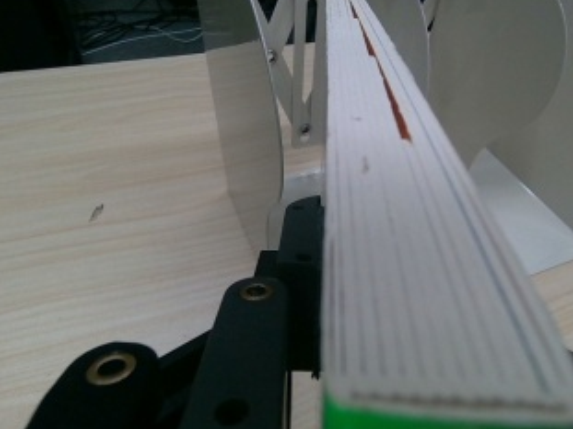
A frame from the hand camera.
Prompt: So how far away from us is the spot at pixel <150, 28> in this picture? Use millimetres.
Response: 1883 mm

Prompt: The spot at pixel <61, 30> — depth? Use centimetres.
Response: 134.7 cm

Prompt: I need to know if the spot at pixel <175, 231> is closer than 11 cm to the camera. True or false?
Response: False

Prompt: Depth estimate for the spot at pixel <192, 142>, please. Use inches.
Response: 13.1 in

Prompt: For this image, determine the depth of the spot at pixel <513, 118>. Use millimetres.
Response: 212 mm

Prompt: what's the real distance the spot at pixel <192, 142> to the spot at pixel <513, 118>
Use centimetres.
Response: 23.6 cm

